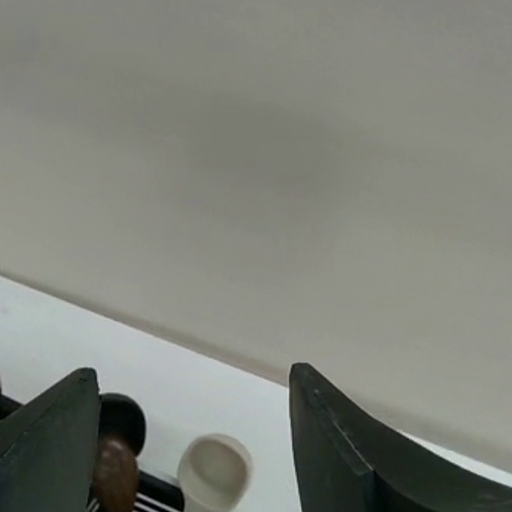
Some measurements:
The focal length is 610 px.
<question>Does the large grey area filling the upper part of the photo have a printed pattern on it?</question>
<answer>No, it looks plain, with only soft, smudgy shading.</answer>
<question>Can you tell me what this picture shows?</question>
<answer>It shows two dark gripper jaws in front of a white surface with a rounded cream object and some black and brown items, with a plain grey area above.</answer>
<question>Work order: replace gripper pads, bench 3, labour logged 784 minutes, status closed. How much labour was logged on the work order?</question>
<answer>784 minutes</answer>
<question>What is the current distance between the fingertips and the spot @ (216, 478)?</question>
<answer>24.9 cm</answer>
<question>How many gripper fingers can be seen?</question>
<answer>Two gripper fingers can be seen.</answer>
